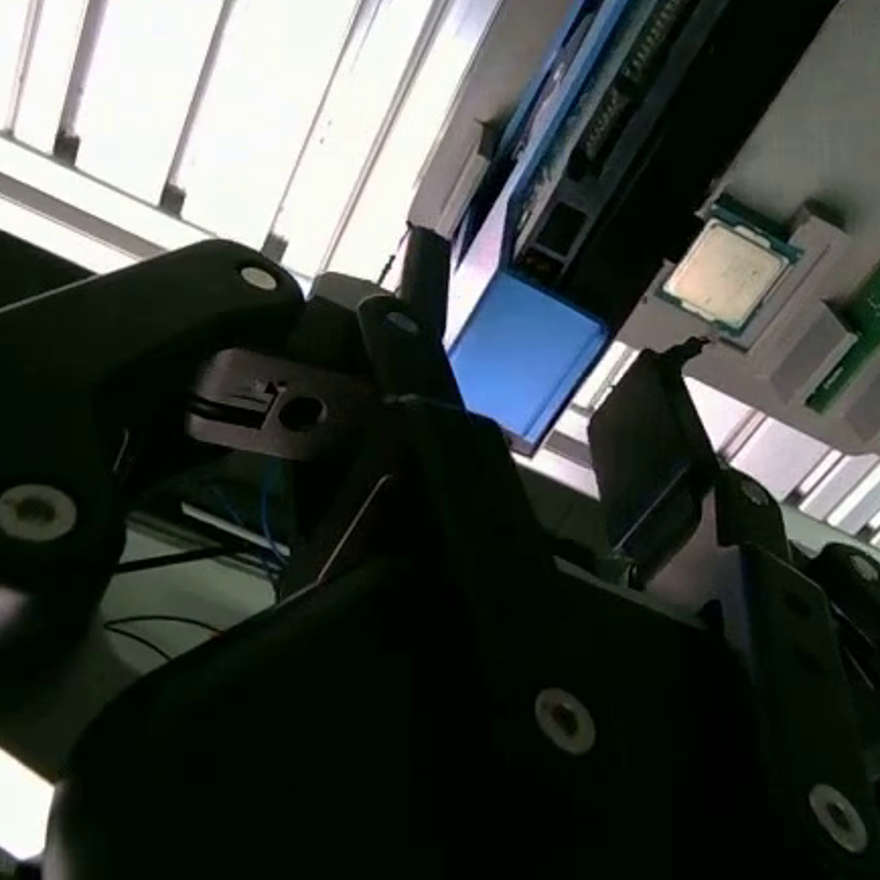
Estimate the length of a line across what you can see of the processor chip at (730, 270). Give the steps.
Actual size ~ 3.3 cm
Opposite edges: (699, 315), (756, 233)
Apparent size = sqrt((756 - 699)**2 + (315 - 233)**2) = 100 px
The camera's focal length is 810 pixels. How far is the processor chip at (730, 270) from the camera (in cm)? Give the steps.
Distance from the camera = focal length * actual size / apparent size = 810 * 3.3 / 100 = 26.7 cm
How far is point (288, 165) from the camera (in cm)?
28.1
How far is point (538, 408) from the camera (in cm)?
14.1
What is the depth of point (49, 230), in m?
0.295
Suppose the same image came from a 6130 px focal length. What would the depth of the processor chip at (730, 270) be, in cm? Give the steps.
Distance from the camera = focal length * actual size / apparent size = 6130 * 3.3 / 100 = 202.3 cm
